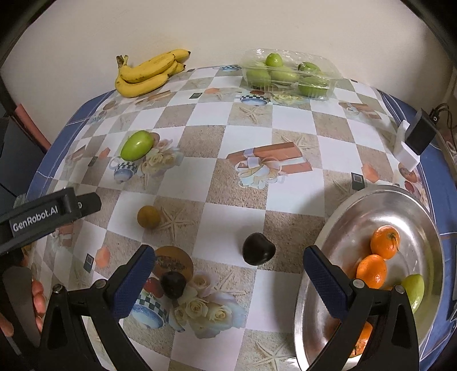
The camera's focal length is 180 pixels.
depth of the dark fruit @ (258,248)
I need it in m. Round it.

0.14 m.

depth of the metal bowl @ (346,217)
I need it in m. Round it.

0.14 m.

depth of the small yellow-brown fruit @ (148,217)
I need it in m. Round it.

0.17 m.

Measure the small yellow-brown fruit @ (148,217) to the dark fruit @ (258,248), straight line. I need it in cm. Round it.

12 cm.

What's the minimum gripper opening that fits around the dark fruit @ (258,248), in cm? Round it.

3 cm.

